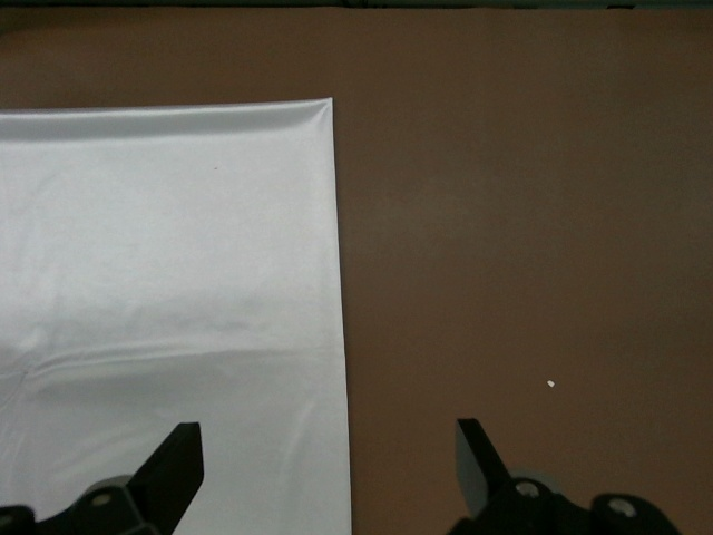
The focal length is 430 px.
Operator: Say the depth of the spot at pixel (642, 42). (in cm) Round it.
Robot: 60
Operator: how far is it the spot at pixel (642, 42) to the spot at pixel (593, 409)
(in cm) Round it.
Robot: 52
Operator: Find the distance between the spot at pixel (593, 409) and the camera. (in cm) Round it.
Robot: 61
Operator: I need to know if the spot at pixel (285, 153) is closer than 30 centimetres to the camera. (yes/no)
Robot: No.
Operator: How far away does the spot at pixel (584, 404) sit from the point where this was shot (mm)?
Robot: 613
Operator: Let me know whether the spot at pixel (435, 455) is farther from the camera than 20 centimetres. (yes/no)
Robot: Yes.
